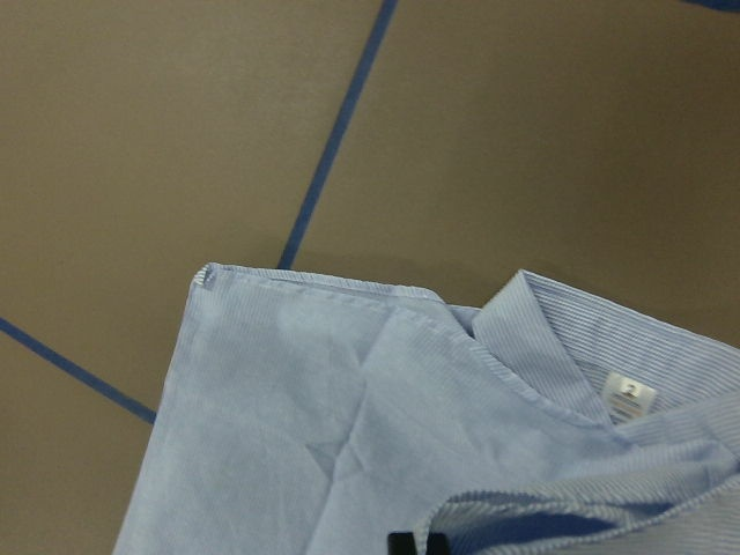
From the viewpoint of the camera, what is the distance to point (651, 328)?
0.287m

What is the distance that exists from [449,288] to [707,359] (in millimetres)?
144

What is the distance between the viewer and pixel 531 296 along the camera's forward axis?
306 millimetres

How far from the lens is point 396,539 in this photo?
0.515ft

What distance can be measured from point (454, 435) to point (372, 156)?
186 millimetres

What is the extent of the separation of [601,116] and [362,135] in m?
0.150

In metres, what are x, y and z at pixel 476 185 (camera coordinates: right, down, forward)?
(0.066, -0.057, 0.336)

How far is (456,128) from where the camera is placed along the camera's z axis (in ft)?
1.122

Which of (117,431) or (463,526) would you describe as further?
(117,431)

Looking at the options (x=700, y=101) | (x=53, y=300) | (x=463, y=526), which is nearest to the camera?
(x=463, y=526)

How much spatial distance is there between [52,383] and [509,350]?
36.0 centimetres

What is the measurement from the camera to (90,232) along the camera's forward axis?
42.4 centimetres

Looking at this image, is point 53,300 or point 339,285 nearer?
point 339,285

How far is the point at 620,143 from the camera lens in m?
0.315

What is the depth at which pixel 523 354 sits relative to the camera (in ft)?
1.004

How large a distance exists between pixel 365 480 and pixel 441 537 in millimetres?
196

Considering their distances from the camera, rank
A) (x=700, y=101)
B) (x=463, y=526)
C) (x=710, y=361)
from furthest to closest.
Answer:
(x=700, y=101) > (x=710, y=361) > (x=463, y=526)

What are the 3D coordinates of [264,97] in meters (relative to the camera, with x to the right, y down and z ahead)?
(-0.076, -0.127, 0.381)

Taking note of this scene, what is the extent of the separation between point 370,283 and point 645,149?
0.182 meters

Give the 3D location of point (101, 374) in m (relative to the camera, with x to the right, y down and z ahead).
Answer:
(-0.210, 0.077, 0.416)

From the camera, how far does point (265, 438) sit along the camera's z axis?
1.205 feet

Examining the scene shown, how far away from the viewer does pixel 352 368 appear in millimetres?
345

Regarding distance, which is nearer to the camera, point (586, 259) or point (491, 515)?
point (491, 515)
